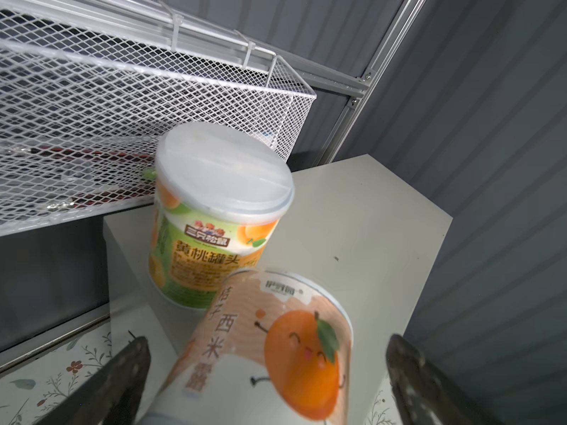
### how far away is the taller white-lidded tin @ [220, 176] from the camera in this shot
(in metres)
0.112 m

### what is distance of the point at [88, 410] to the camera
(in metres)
0.060 m

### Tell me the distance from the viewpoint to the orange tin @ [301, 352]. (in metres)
0.082 m

